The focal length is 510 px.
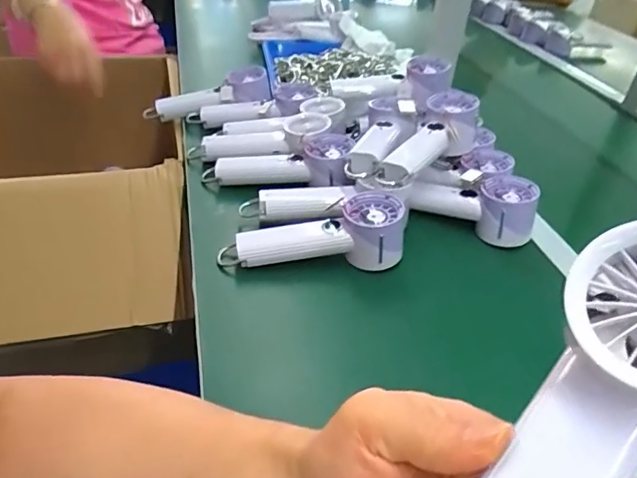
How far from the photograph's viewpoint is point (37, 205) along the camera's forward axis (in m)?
0.65

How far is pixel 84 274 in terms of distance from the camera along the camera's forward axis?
2.214 feet

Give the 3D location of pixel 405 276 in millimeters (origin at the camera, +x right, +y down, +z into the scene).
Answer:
(112, 48, 661)

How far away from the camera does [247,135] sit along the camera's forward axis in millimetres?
712

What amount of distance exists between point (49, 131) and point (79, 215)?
342 millimetres

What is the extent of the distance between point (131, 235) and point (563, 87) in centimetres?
120.4

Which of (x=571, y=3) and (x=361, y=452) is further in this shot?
(x=571, y=3)

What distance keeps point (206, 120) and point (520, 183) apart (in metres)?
0.46

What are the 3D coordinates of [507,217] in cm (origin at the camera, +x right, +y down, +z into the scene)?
(21.0, -2.3, 57.1)

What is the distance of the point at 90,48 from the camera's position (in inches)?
38.44

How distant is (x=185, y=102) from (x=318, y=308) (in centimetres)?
41.8

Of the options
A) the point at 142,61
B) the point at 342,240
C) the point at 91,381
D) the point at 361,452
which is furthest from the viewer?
the point at 142,61

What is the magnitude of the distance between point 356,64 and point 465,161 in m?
0.34

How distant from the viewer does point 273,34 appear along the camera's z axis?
3.771 feet

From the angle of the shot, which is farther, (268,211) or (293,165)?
(293,165)

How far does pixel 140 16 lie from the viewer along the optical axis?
1250mm

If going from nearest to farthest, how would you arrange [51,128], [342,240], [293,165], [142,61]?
1. [342,240]
2. [293,165]
3. [51,128]
4. [142,61]

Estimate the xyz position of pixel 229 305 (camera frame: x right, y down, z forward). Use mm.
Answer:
(-96, 72, 557)

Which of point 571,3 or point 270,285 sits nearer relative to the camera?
point 270,285

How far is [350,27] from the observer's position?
1.05 metres

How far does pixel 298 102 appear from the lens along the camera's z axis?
74.9cm

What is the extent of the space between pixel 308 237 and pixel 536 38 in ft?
3.63

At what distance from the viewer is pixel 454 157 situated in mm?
650
